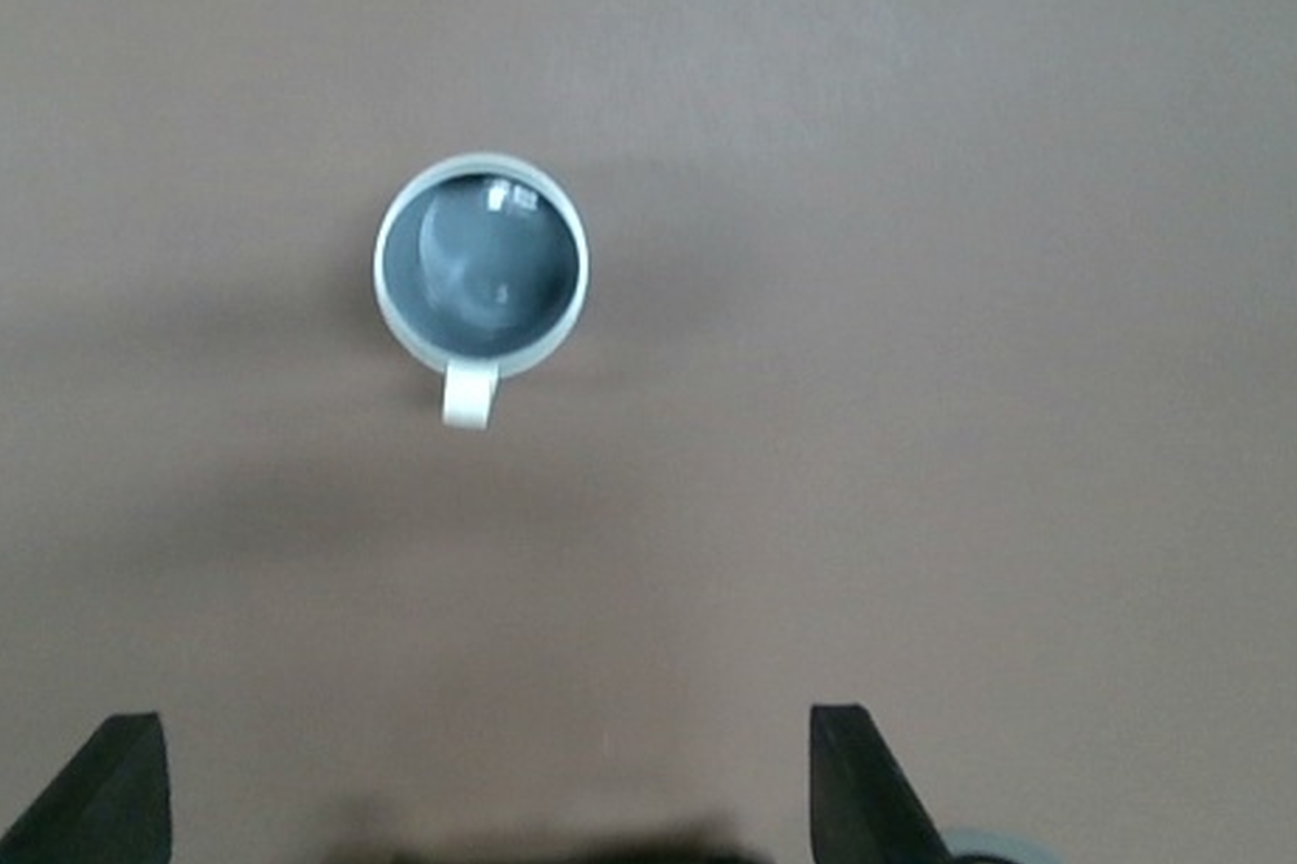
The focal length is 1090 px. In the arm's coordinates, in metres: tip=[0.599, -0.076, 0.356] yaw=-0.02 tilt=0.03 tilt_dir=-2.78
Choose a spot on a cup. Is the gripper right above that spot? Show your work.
Cup: at (482, 263)
Going straight down, the gripper lands at: (551, 359)
Error right in the picture: about -0.030 m
Error up in the picture: about 0.048 m
Picture right, in the arm's axes = (cos(yaw), sin(yaw)) = (cos(-0.02), sin(-0.02)) = (1.000, -0.020)
Picture up, in the arm's axes = (-sin(yaw), cos(yaw)) = (0.020, 1.000)
Move = error right * picture right + error up * picture up = -0.030 * (1.000, -0.020) + 0.048 * (0.020, 1.000) = (-0.029, 0.049) m
New position = tip + move = (0.599, -0.076) + (-0.029, 0.049) = (0.570, -0.027) m
Length of the move = sqrt((-0.029)^2 + 0.049^2) = 0.057 m
Lined up (within 0.02 m)? 0.057 >= 0.02, so no
